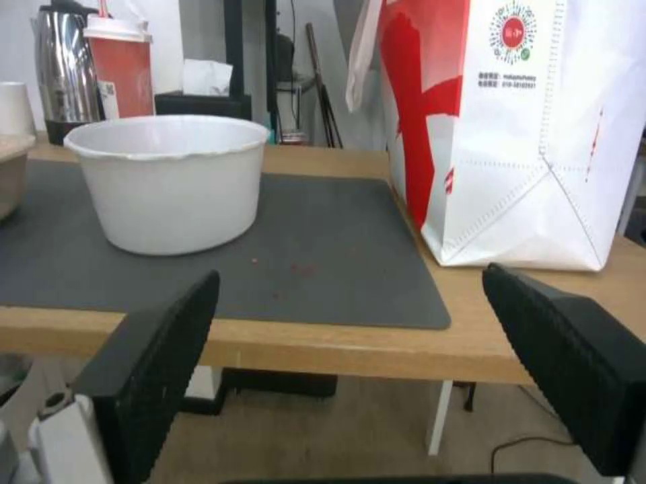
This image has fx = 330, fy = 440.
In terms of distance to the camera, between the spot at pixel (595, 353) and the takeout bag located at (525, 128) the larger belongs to the takeout bag located at (525, 128).
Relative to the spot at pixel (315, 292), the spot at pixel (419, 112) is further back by 5 centimeters.
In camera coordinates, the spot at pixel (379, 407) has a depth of 126 centimeters.
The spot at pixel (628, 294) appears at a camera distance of 37 centimeters.
